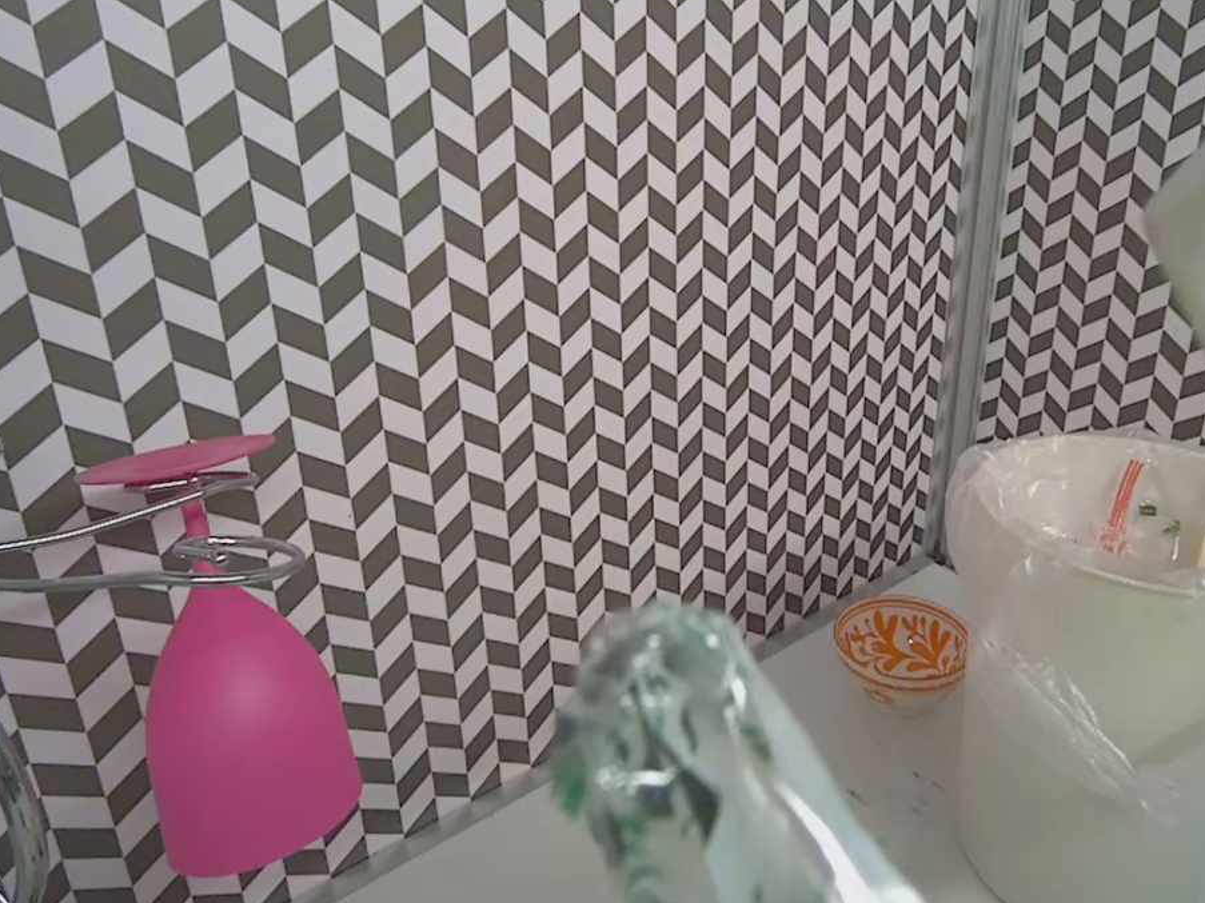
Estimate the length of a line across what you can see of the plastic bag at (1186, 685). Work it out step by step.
Actual size ~ 21.6 cm
Edges: (1186, 444), (1186, 816)
Size in the image = 816 - 444 = 372 px
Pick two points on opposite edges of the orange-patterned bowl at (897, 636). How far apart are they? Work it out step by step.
Actual size ~ 9.4 cm
Edges: (901, 598), (901, 712)
Size in the image = 712 - 598 = 114 px
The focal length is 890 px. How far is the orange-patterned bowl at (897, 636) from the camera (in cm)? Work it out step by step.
Depth = focal length * actual size / size in the image = 890 * 9.4 / 114 = 73.4 cm
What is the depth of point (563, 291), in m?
0.571
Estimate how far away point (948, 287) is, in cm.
83.3
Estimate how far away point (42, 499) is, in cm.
42.3
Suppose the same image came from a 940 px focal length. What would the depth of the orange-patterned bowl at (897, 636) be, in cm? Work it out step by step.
Depth = focal length * actual size / size in the image = 940 * 9.4 / 114 = 77.5 cm
